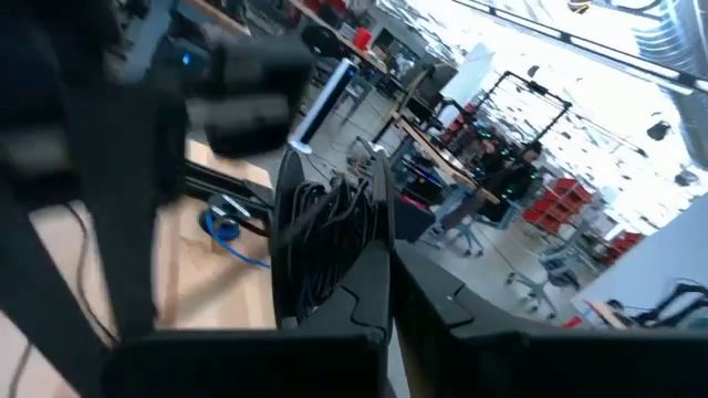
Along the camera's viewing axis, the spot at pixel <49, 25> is 11 centimeters out.
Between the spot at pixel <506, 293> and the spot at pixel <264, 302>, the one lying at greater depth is the spot at pixel <506, 293>.
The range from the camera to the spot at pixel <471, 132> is 340 centimeters.
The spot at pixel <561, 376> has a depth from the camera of 3 centimeters.
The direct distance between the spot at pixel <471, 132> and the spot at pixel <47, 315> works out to 359 centimeters.
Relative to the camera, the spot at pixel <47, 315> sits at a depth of 8 centimeters.
